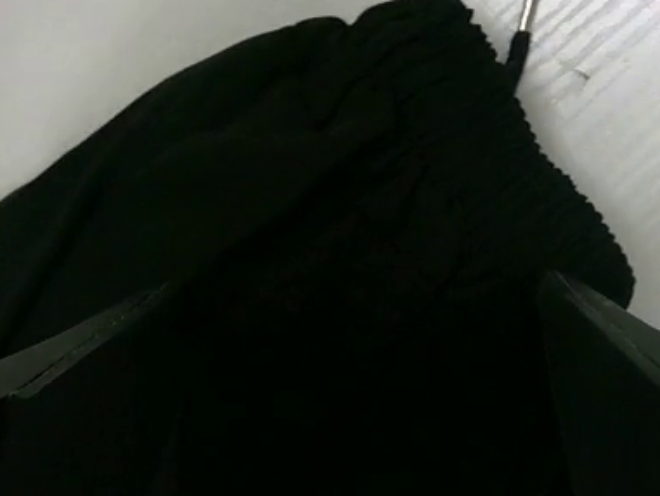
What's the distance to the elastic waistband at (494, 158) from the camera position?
165 mm
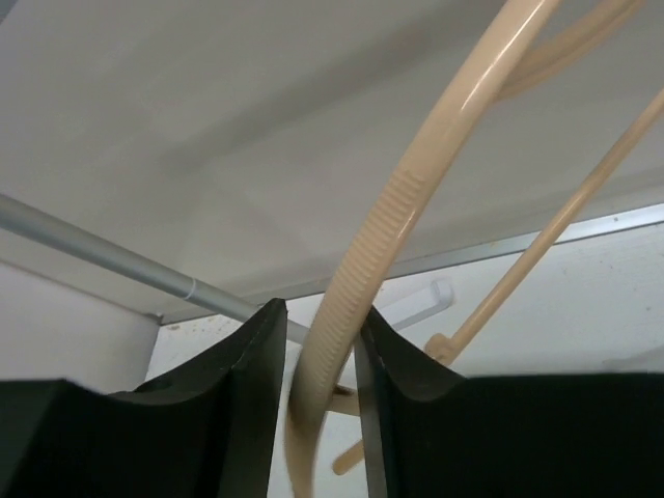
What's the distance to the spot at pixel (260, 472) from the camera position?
91 mm
